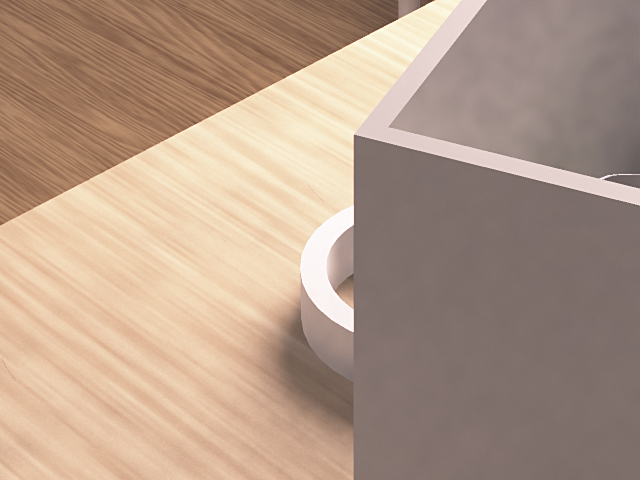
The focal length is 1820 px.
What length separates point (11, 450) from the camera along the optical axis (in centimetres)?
64.5

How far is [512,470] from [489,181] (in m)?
0.084

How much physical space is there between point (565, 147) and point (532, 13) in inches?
3.27

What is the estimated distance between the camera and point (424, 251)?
1.373 ft

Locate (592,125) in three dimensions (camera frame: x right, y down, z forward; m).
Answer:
(0.090, -0.038, 0.598)

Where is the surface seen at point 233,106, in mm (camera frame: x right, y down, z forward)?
(-39, -60, 822)

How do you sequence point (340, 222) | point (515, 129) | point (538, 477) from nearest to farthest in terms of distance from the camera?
1. point (538, 477)
2. point (515, 129)
3. point (340, 222)

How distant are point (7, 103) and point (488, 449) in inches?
83.33

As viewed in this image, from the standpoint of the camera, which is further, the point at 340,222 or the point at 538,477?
the point at 340,222

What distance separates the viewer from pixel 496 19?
0.467 meters

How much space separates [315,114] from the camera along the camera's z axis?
2.677 ft

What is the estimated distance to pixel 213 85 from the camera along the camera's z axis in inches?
99.48

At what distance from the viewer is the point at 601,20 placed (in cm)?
57.3

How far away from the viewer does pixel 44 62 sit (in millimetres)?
2580

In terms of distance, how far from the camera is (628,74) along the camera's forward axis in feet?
2.066

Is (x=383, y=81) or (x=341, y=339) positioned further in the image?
(x=383, y=81)

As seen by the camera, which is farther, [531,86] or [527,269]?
[531,86]

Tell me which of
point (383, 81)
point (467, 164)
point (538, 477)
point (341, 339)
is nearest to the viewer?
point (467, 164)

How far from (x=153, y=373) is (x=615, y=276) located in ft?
1.012

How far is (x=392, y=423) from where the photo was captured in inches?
17.92

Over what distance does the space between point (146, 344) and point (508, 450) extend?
0.891ft

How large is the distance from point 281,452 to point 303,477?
0.049 feet

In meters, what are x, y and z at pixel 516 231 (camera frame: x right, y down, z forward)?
(0.044, -0.002, 0.404)
